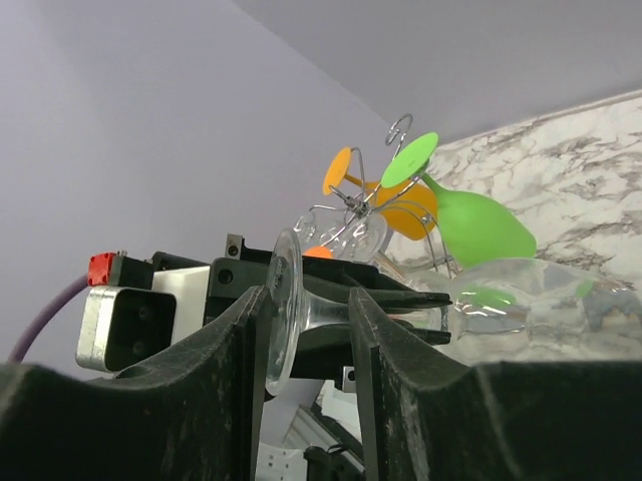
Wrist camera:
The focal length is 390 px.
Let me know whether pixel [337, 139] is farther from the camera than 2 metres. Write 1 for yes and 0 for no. 0
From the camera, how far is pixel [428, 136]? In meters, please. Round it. 0.40 metres
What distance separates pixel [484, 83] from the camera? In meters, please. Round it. 0.77 metres
